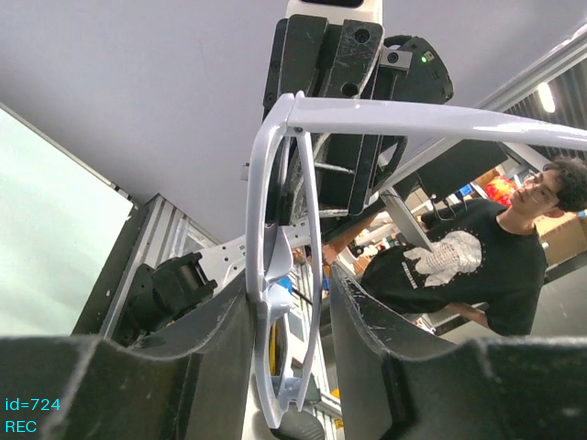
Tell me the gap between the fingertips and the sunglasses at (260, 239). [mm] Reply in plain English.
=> The gap from the gripper tips to the sunglasses at (260, 239) is around 38 mm.
